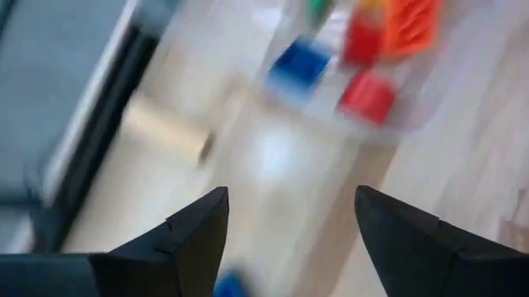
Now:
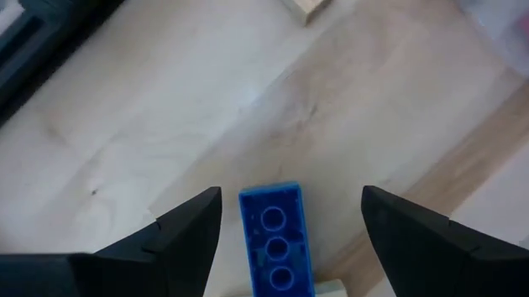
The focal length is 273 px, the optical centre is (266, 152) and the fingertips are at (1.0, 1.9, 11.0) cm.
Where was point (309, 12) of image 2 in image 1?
[199, 156]
